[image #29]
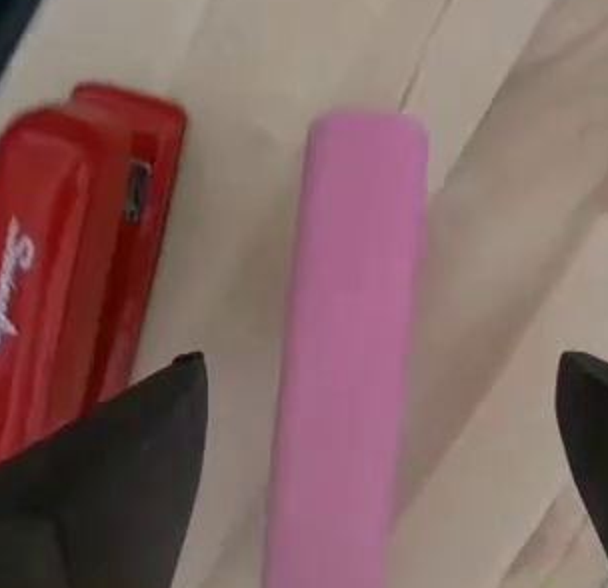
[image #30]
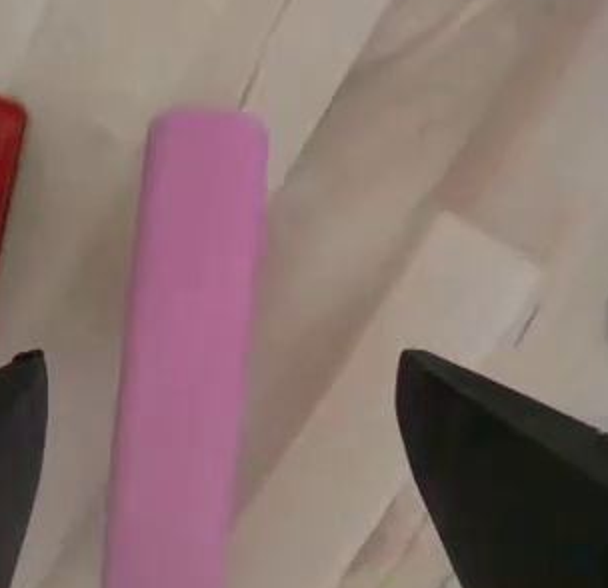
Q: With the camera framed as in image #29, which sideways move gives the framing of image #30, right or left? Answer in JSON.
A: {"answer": "right"}
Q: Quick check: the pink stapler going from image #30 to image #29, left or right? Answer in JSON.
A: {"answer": "right"}
